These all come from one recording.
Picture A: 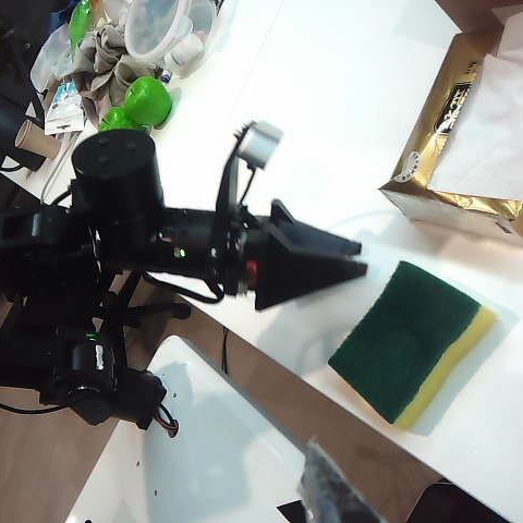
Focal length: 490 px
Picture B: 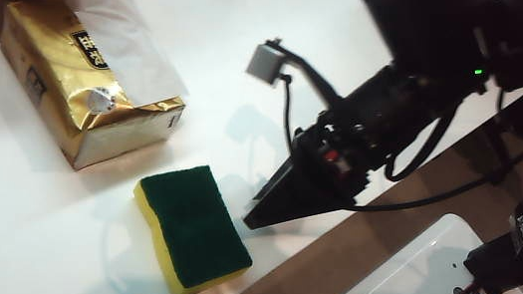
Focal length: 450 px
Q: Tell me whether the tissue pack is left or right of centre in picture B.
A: Left
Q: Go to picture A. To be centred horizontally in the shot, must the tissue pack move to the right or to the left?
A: Left
